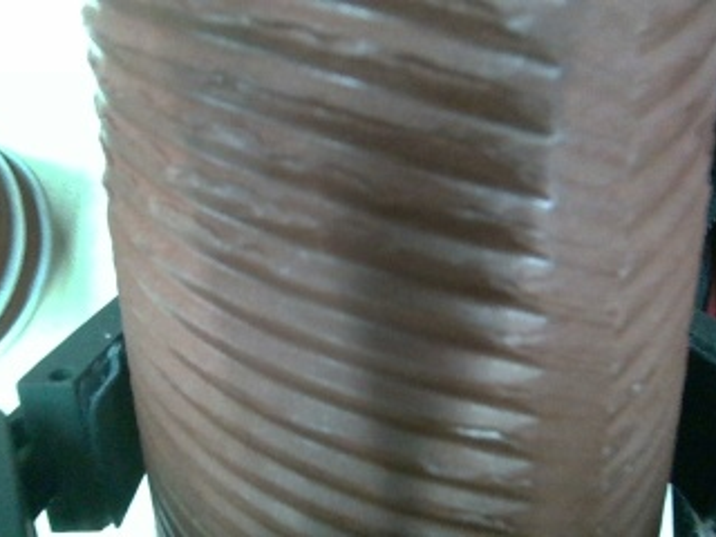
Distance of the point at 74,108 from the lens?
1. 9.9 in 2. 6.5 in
2.
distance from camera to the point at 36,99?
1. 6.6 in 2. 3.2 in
1.
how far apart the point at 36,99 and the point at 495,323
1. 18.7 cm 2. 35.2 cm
1.
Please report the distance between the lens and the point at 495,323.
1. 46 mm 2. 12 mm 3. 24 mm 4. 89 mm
1.
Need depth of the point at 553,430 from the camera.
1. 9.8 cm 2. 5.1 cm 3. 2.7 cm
2.
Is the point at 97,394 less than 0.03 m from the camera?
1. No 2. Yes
1.
